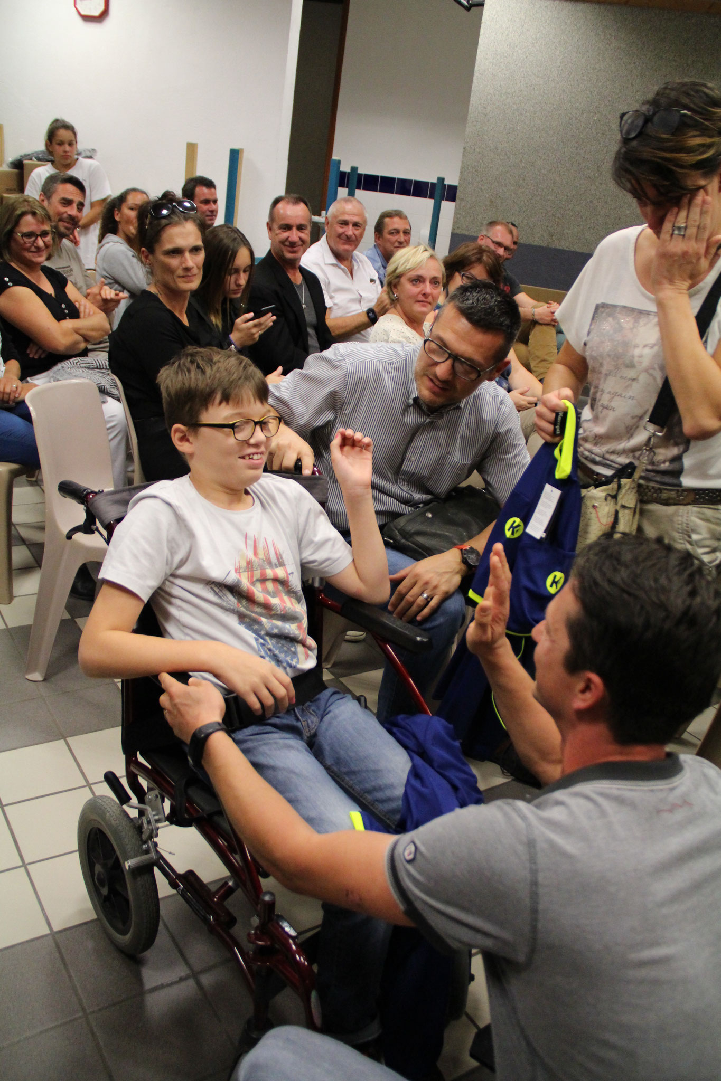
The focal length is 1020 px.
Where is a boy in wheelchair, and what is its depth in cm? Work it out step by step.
Location: (258, 624)
Edges: (181, 353), (376, 1029)
Apparent size = √((376 - 181)² + (1029 - 353)²) = 704 px
Real size ≈ 114.4 cm
Distance from the camera = focal length · real size / apparent size = 1020 · 114.4 / 704 = 165.8 cm
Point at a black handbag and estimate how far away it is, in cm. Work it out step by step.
Location: (441, 523)
Edges: (386, 544), (495, 502)
Apparent size = √((495 - 386)² + (544 - 502)²) = 117 px
Real size ≈ 26.1 cm
Distance from the camera = focal length · real size / apparent size = 1020 · 26.1 / 117 = 227.5 cm
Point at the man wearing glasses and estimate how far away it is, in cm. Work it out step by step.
Location: (414, 446)
Edges: (404, 709), (459, 287)
Apparent size = √((459 - 404)² + (709 - 287)²) = 426 px
Real size ≈ 92.8 cm
Distance from the camera = focal length · real size / apparent size = 1020 · 92.8 / 426 = 222.2 cm
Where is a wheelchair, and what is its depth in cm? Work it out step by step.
Location: (197, 806)
Edges: (145, 486), (240, 1049)
Apparent size = √((240 - 145)² + (1049 - 486)²) = 571 px
Real size ≈ 92.8 cm
Distance from the camera = focal length · real size / apparent size = 1020 · 92.8 / 571 = 165.8 cm
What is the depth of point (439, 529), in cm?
225.6
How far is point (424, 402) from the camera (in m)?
2.199
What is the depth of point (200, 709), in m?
1.403
